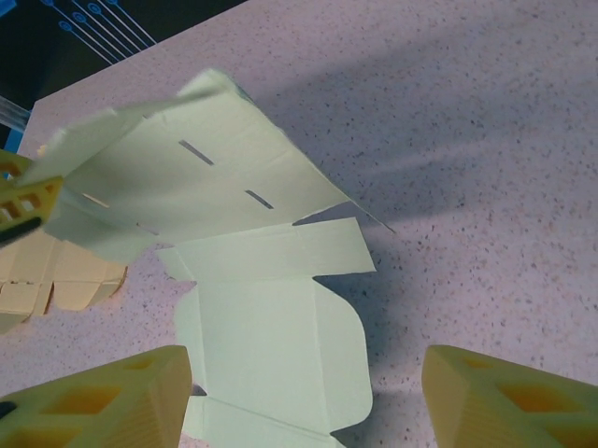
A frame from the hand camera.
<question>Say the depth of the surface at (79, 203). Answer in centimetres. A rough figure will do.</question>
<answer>around 27 cm</answer>
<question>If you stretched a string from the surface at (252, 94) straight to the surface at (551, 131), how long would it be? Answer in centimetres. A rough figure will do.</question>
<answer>around 31 cm</answer>
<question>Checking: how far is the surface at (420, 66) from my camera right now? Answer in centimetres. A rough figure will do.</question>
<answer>around 34 cm</answer>
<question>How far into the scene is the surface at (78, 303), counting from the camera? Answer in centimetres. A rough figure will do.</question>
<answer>around 46 cm</answer>
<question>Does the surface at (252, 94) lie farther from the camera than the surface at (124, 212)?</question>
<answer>yes</answer>
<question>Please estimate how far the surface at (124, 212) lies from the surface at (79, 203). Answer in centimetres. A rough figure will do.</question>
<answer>around 3 cm</answer>
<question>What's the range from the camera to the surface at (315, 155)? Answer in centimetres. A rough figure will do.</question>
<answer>around 36 cm</answer>
